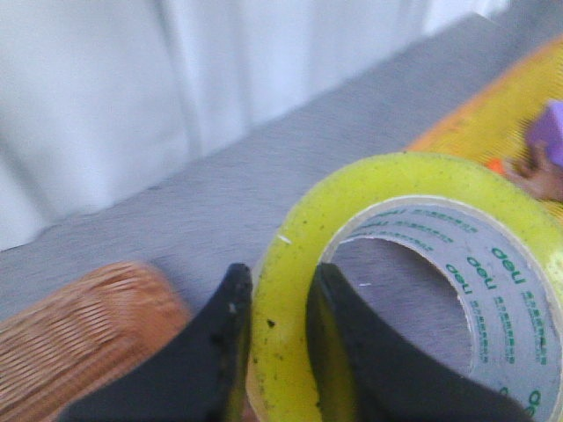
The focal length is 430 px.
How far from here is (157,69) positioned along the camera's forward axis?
1.179 ft

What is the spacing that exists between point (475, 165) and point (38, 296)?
40.0cm

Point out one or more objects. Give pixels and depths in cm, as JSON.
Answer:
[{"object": "yellow tape roll", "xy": [404, 263], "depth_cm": 43.4}]

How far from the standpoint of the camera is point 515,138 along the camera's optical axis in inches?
20.27

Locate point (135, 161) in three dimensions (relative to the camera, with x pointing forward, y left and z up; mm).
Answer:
(423, 142, 31)

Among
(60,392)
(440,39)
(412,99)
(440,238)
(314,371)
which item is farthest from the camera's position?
(440,39)

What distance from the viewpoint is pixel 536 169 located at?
489 millimetres

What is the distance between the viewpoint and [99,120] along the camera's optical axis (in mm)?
367

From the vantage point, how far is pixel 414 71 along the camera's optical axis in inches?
24.13

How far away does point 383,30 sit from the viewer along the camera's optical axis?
1.852 ft

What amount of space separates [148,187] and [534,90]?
460 millimetres

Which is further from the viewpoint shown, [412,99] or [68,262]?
[412,99]

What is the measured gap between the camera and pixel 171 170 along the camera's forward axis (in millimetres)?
469

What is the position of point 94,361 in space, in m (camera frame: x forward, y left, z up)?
(0.354, 0.152, -0.136)

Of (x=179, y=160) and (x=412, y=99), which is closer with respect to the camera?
(x=179, y=160)

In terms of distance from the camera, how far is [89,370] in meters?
0.350

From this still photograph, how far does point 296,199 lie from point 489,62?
1.238 feet

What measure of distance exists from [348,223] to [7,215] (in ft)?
1.258
